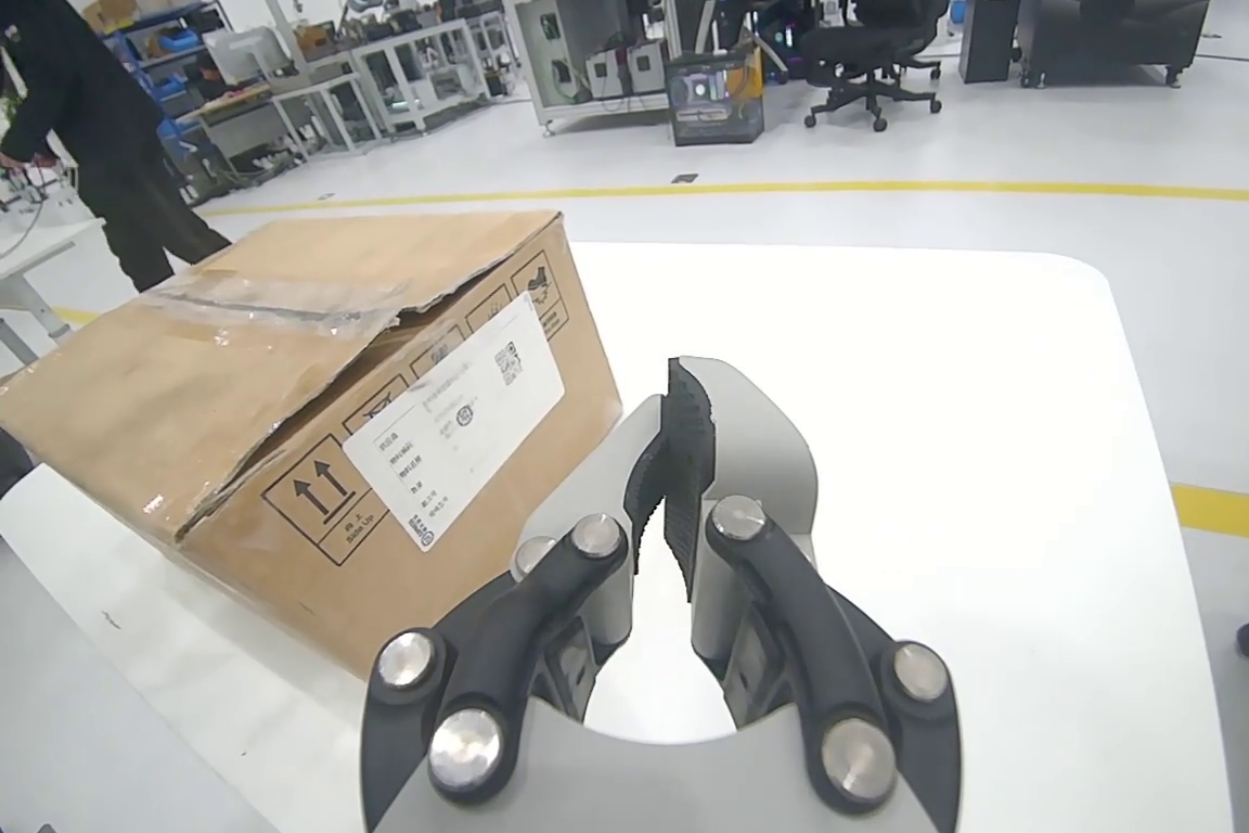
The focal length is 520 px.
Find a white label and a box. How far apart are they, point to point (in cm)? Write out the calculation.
White label: pixel (464, 417), depth ≈ 26.8 cm
Box: pixel (339, 417), depth ≈ 20.9 cm
Offset in the image plane ≈ 2.7 cm
Depth offset = 26.8 − 20.9 = 5.9 cm
Straight-line distance = √(offset in the image plane² + depth offset²) = √(2.7² + 5.9²) = 6.5 cm
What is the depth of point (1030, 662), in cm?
23.5
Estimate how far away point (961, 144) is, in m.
2.284
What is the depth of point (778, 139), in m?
2.673
